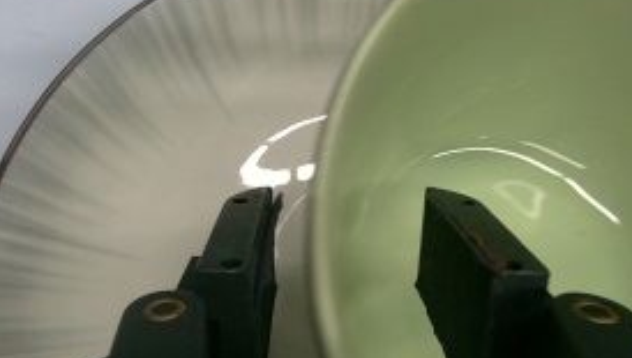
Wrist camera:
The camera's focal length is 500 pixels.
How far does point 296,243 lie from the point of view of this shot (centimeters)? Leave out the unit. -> 13.3
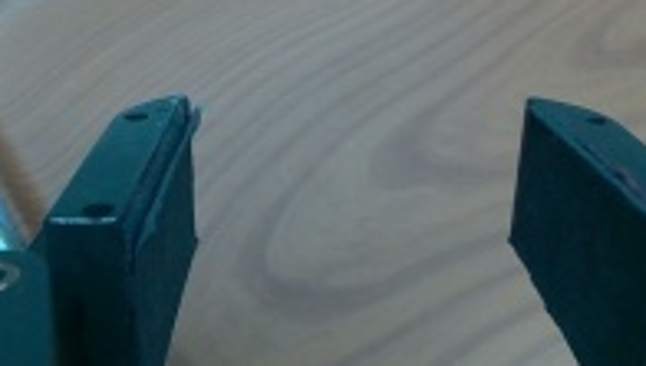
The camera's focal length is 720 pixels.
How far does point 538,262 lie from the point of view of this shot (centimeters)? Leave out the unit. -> 10.0
